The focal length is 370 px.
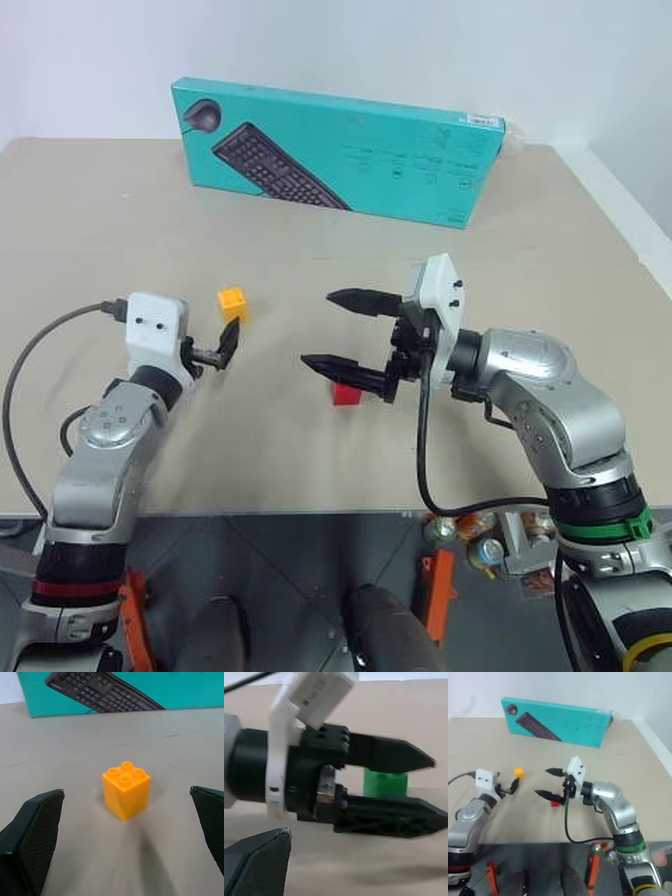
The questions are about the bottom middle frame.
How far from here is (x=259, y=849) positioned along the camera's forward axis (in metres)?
0.082

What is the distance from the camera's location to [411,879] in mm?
264

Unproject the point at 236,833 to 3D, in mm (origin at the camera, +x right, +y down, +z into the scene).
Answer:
(-81, 41, 311)

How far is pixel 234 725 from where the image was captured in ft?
0.801

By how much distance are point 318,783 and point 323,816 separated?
21 millimetres

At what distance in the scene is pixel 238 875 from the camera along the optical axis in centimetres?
7.2

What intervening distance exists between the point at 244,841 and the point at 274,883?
0.040ft

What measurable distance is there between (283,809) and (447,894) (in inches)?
5.12

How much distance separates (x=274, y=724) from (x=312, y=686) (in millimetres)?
32

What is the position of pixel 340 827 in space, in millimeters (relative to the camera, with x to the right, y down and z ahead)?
(3, 28, 241)

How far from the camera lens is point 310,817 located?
24.2 centimetres

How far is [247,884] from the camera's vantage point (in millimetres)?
73

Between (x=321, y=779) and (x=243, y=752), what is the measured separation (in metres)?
0.052

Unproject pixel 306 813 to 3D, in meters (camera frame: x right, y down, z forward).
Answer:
(-0.018, 0.019, 0.239)

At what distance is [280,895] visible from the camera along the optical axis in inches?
3.66

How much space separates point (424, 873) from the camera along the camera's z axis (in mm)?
270

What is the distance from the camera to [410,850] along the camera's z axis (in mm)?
291

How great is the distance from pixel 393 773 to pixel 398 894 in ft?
0.308
